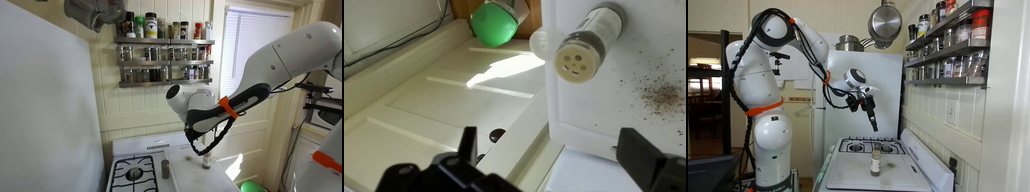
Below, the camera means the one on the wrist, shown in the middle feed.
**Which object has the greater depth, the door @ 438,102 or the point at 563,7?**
That's the door @ 438,102.

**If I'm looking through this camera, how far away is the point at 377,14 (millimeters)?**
Estimated at 1460 mm.

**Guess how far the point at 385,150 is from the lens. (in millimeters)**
Estimated at 971 mm.

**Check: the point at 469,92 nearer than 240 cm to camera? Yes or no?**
yes

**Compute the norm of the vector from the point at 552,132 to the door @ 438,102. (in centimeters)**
Around 82.3 cm.

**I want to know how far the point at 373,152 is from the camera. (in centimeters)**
Roughly 97.5 cm from the viewpoint.

